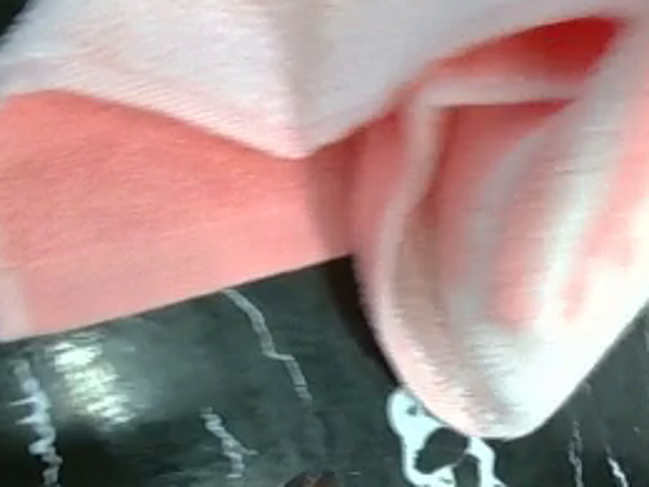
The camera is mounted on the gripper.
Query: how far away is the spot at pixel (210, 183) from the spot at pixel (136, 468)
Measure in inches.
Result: 2.6
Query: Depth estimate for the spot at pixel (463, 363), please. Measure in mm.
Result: 234
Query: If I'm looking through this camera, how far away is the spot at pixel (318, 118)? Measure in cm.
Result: 23.2
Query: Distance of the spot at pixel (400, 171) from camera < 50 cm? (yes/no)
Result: Yes
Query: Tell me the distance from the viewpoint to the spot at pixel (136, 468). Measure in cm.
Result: 22.4
